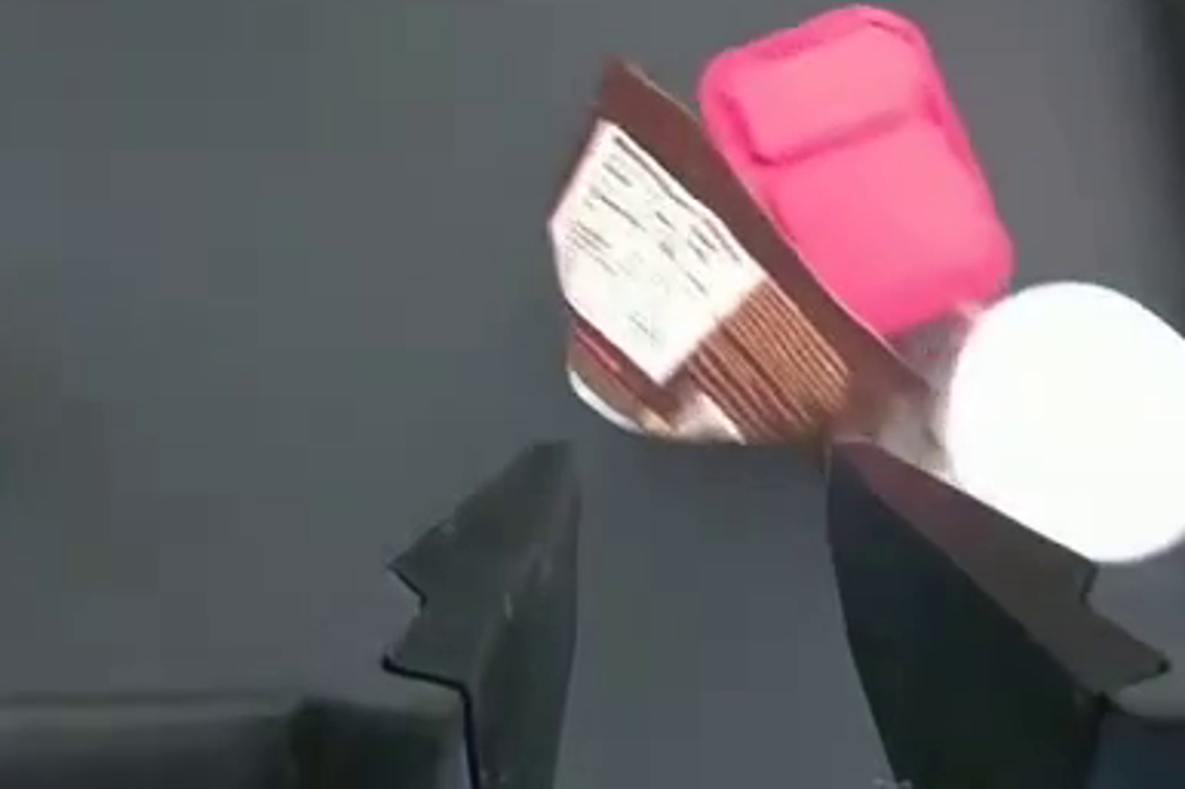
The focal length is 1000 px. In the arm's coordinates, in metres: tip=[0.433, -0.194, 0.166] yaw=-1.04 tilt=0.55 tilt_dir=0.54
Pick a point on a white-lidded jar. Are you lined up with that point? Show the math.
White-lidded jar: at (1088, 422)
Where the gripper would land: (642, 493)
Error right in the image ≈ 0.074 m
Error up in the image ≈ 0.012 m
Image right, in the arm's axes = (cos(yaw), sin(yaw)) = (cos(-1.04), sin(-1.04)) = (0.506, -0.862)
Image up, in the arm's axes = (-sin(yaw), cos(yaw)) = (0.862, 0.506)
Move = error right × image right + error up × image up = 0.074 × (0.506, -0.862) + 0.012 × (0.862, 0.506) = (0.048, -0.058) m
Target = tip + move = (0.433, -0.194) + (0.048, -0.058) = (0.481, -0.252) m
Distance to move = √(0.048² + (-0.058)²) = 0.075 m
Lined up (within 0.02 m)? 0.075 ≥ 0.02, so no
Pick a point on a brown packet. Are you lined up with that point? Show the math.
Brown packet: at (676, 311)
Where the gripper would land: (642, 493)
Error right in the image ≈ 0.005 m
Error up in the image ≈ 0.036 m
Image right, in the arm's axes = (cos(yaw), sin(yaw)) = (cos(-1.04), sin(-1.04)) = (0.506, -0.862)
Image up, in the arm's axes = (-sin(yaw), cos(yaw)) = (0.862, 0.506)
Move = error right × image right + error up × image up = 0.005 × (0.506, -0.862) + 0.036 × (0.862, 0.506) = (0.034, 0.014) m
Target = tip + move = (0.433, -0.194) + (0.034, 0.014) = (0.467, -0.180) m
Distance to move = √(0.034² + 0.014²) = 0.037 m
Lined up (within 0.02 m)? 0.037 ≥ 0.02, so no
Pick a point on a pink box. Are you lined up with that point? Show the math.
Pink box: at (854, 145)
Where the gripper would land: (642, 493)
Error right in the image ≈ 0.040 m
Error up in the image ≈ 0.069 m
Image right, in the arm's axes = (cos(yaw), sin(yaw)) = (cos(-1.04), sin(-1.04)) = (0.506, -0.862)
Image up, in the arm's axes = (-sin(yaw), cos(yaw)) = (0.862, 0.506)
Move = error right × image right + error up × image up = 0.040 × (0.506, -0.862) + 0.069 × (0.862, 0.506) = (0.080, 0.000) m
Target = tip + move = (0.433, -0.194) + (0.080, 0.000) = (0.513, -0.194) m
Distance to move = √(0.080² + 0.000²) = 0.080 m
Lined up (within 0.02 m)? 0.080 ≥ 0.02, so no
